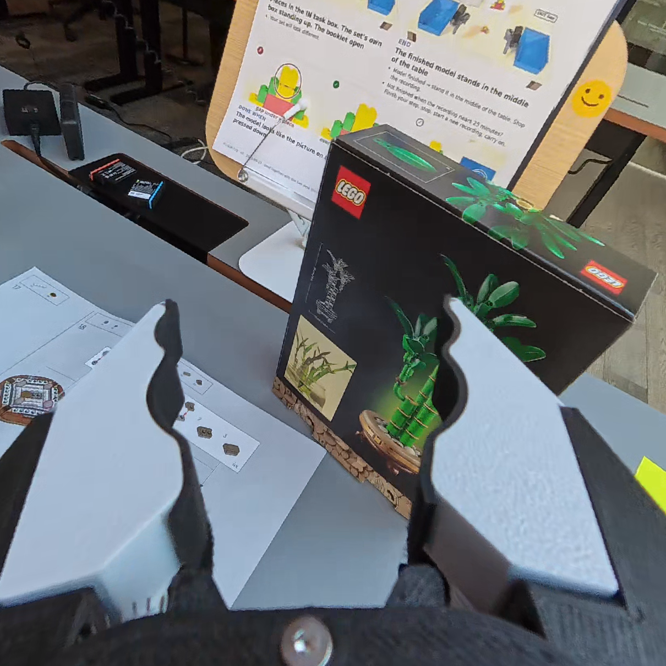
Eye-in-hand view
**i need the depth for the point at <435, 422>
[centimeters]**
31.9 centimeters

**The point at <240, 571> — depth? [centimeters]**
33.5 centimeters

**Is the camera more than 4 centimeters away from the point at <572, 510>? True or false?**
true

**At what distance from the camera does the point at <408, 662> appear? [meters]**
0.049 meters

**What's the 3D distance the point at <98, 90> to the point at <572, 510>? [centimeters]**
283.3 centimeters

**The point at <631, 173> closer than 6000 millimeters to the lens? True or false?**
true

